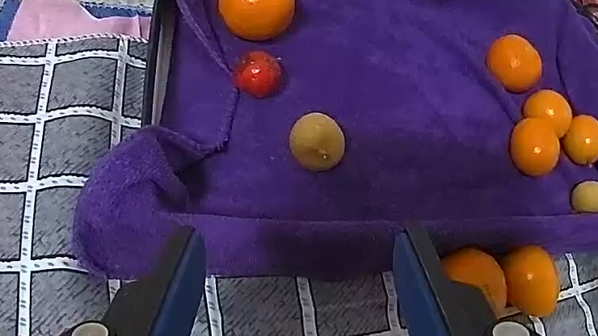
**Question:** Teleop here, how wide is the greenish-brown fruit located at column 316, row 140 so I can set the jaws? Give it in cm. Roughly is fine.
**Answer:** 3 centimetres.

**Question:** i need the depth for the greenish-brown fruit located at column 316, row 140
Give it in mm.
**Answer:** 234 millimetres.

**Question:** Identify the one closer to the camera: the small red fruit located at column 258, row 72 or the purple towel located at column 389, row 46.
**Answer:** The small red fruit.

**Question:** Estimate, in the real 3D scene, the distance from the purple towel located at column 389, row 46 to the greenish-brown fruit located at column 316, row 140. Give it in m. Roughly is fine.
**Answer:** 0.12 metres.

